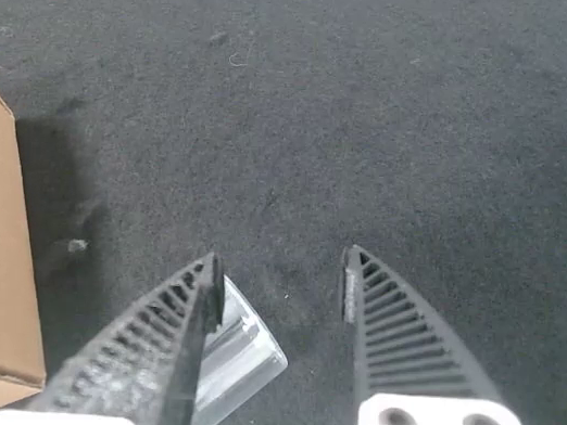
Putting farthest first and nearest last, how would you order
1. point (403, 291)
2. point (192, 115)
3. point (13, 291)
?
point (192, 115)
point (13, 291)
point (403, 291)

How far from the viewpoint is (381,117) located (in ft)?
0.773

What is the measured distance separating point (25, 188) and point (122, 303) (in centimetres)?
8.2

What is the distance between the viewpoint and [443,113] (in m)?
0.233

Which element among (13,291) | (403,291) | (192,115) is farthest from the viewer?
(192,115)

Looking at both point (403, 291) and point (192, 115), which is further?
point (192, 115)

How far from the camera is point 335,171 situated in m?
0.226

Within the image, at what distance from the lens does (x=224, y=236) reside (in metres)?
0.217

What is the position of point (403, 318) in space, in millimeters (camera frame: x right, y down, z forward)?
(26, 23, 112)

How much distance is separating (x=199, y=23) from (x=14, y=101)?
0.110m

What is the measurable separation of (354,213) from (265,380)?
0.256ft

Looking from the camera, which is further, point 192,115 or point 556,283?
point 192,115

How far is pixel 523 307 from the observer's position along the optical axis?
0.634ft

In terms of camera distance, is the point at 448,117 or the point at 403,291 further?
the point at 448,117

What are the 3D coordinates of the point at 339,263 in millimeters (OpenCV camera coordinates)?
(23, 21, 205)

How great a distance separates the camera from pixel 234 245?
0.704 feet

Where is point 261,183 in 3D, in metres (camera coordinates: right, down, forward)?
(-0.010, -0.013, 0.226)

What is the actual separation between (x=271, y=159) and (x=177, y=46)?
0.093 metres

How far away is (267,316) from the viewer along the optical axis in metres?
0.201

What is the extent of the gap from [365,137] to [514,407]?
12.3cm

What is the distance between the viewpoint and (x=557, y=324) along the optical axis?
190 mm

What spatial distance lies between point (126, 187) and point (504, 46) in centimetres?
19.7

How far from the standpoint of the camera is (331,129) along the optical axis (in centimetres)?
23.5
